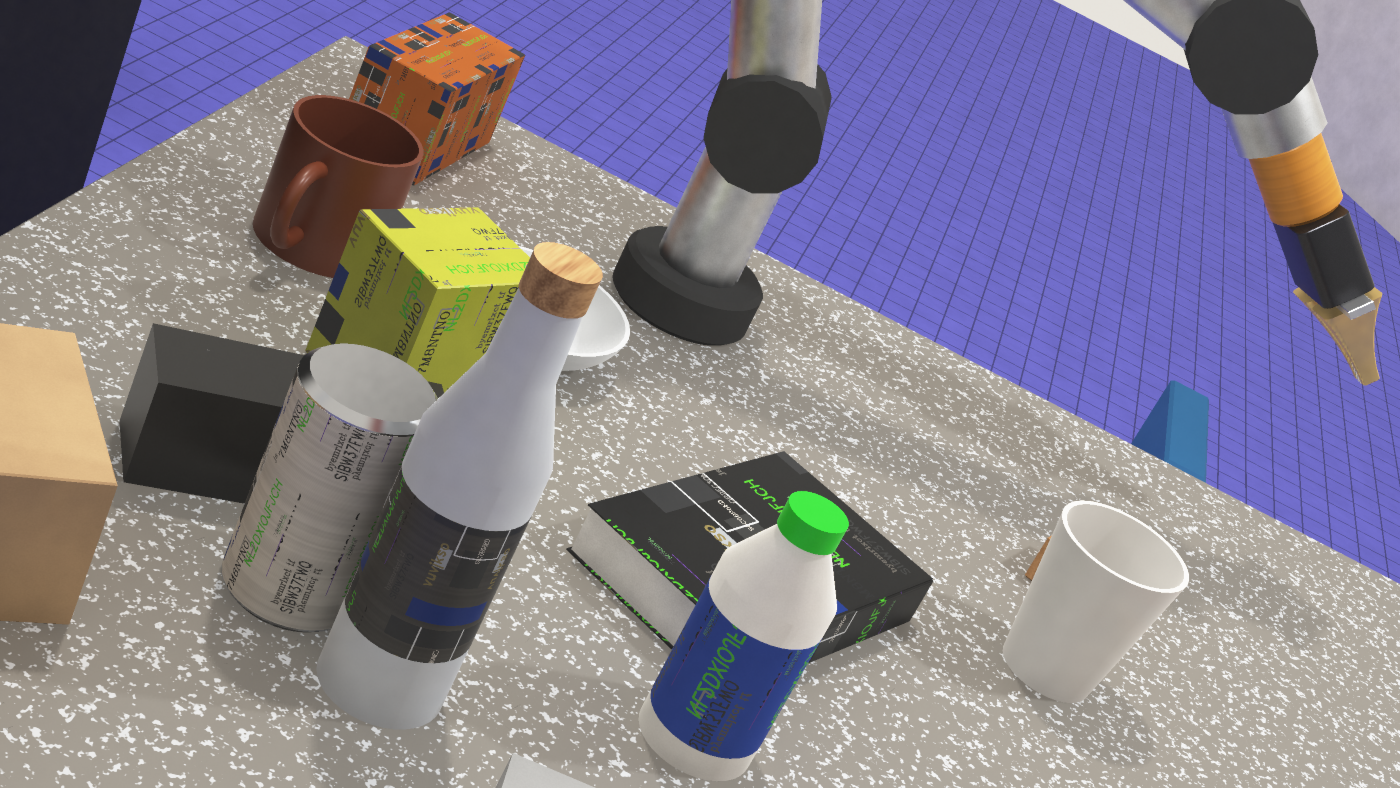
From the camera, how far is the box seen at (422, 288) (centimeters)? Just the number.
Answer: 106.6
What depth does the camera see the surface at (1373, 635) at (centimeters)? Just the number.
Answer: 140.9
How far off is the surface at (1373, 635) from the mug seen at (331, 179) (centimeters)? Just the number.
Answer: 77.1
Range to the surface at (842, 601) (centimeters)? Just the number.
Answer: 109.3
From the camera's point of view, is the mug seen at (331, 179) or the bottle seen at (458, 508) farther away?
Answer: mug
